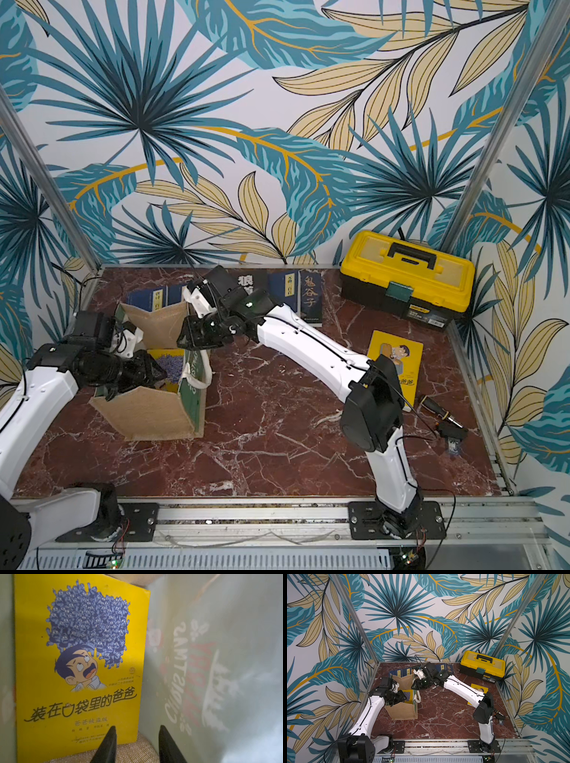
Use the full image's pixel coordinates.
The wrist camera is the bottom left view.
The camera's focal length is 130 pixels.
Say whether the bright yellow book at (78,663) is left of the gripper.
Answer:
yep
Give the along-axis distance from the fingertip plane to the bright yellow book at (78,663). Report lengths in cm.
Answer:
around 7.0 cm
